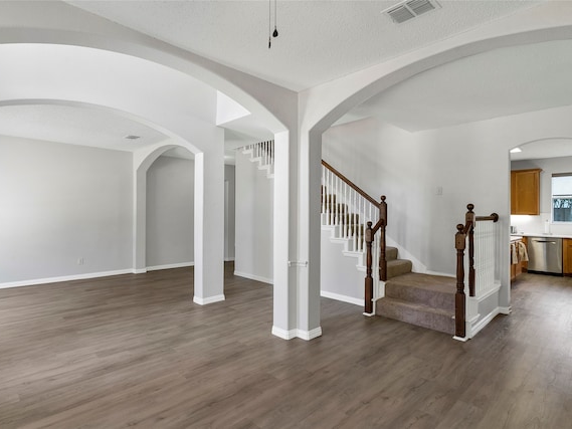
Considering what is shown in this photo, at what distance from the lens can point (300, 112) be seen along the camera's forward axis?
3.67 m

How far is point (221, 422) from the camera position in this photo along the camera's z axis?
84.4 inches

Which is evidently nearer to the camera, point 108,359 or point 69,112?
point 108,359

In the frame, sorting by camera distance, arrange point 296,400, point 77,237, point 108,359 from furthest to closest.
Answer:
point 77,237 > point 108,359 > point 296,400

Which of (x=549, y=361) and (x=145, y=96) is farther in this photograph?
(x=145, y=96)

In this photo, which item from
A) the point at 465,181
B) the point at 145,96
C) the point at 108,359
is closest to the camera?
the point at 108,359

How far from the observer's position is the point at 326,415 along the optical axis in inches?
88.2

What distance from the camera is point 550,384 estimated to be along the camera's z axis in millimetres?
2719

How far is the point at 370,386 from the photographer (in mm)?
2636

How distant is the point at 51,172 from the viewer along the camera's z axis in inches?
249

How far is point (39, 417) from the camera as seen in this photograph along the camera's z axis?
2.16m

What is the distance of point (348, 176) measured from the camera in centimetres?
641

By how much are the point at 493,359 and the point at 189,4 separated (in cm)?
396

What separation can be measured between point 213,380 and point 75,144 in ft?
20.1

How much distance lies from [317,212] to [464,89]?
213 cm

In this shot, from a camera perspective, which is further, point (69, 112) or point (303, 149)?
point (69, 112)

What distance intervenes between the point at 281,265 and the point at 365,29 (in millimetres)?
2418

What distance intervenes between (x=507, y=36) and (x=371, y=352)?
2.90m

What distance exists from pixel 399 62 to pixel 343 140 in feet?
11.9

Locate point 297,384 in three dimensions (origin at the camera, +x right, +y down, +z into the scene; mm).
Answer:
(88, 1397, 2637)

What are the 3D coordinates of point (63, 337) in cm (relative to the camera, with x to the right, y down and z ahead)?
(-256, 141, 359)

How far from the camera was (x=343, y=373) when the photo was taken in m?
2.84

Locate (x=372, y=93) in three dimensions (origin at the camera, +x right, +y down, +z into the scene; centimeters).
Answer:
(86, -121, 325)
